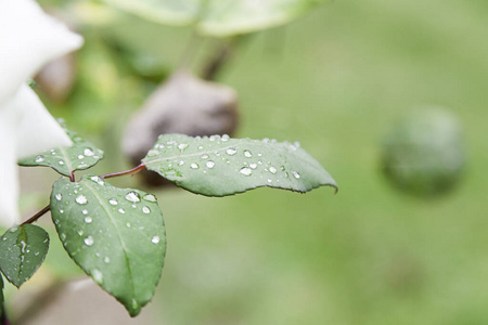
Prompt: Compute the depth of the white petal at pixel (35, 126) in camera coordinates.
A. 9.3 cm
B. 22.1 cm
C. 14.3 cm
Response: B

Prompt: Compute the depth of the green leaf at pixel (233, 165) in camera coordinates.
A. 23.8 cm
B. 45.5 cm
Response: A

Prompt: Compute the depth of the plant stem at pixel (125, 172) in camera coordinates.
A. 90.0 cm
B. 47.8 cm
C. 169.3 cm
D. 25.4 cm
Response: D

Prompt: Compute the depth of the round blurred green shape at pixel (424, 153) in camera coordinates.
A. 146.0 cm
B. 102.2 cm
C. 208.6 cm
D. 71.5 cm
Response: D

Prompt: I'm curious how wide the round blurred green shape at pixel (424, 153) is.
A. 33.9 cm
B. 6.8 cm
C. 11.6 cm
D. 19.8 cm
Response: B

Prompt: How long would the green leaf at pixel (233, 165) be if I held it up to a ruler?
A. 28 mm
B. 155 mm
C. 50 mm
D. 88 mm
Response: C

